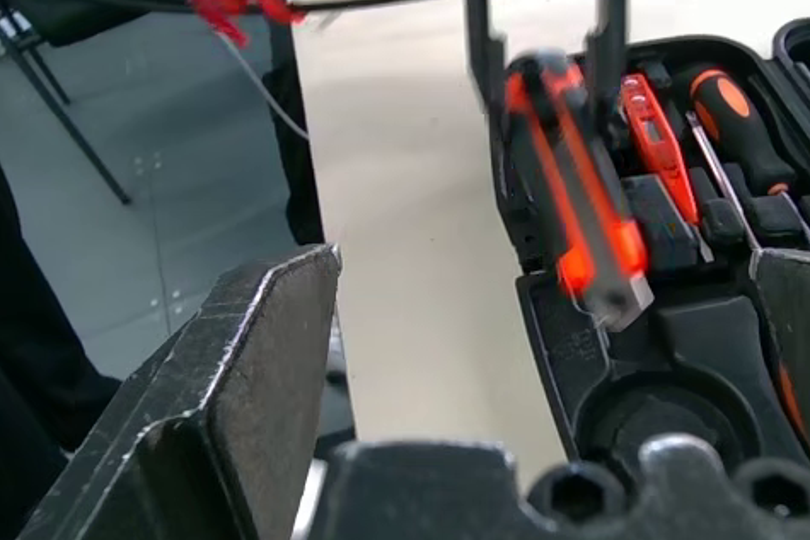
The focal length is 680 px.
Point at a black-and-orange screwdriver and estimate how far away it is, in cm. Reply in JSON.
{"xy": [734, 125], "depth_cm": 30.3}
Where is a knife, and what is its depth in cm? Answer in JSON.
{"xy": [580, 208], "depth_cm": 25.7}
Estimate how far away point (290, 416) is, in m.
0.08
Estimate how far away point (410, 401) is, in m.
0.24
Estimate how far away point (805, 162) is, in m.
0.28
